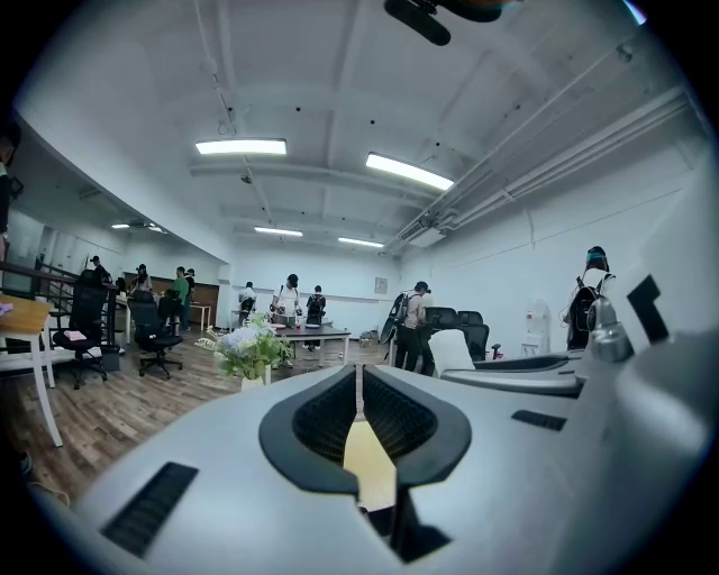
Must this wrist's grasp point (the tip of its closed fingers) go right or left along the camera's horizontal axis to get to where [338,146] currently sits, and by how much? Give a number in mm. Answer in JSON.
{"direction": "left", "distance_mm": 299}

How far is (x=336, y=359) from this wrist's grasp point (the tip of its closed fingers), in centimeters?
342.1

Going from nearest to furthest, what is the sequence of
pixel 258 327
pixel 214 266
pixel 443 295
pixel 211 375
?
pixel 258 327
pixel 211 375
pixel 443 295
pixel 214 266

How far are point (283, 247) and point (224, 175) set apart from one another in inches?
105.25

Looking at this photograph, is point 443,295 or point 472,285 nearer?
point 472,285

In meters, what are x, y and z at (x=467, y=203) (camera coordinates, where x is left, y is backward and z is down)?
(-2.070, -2.693, -1.550)

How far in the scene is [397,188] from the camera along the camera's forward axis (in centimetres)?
277.8

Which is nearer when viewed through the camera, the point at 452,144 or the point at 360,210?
the point at 452,144

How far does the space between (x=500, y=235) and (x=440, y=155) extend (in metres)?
1.60

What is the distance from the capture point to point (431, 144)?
196.9 cm

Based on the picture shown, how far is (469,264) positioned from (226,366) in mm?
3598

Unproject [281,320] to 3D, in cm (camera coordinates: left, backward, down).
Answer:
(111.9, -234.8, 50.9)

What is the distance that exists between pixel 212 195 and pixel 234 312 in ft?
9.75

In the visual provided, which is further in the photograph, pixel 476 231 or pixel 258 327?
pixel 476 231

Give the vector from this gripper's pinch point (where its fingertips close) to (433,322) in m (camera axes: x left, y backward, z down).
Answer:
(-0.636, -1.259, 0.263)

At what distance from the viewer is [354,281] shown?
5.28 m

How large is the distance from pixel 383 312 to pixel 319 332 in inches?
145.72

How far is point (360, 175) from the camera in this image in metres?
2.60

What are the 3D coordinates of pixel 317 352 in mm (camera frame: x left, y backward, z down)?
(897, -3588, 1472)

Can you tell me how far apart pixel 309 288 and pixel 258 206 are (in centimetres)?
259.9

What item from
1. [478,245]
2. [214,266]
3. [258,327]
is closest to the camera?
[258,327]

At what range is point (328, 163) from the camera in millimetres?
2423

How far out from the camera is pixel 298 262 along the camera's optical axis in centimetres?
487.6

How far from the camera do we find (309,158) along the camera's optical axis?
2376 millimetres

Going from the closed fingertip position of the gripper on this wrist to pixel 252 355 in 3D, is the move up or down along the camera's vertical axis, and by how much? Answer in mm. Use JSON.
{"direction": "down", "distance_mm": 86}

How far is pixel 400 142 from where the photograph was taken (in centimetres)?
202.5

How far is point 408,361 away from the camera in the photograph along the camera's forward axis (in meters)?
2.33
